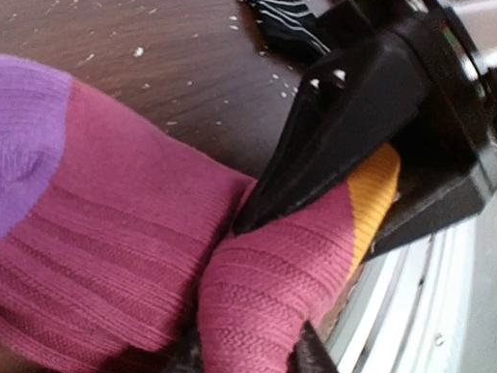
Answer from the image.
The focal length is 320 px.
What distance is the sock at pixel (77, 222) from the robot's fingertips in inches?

2.4 inches

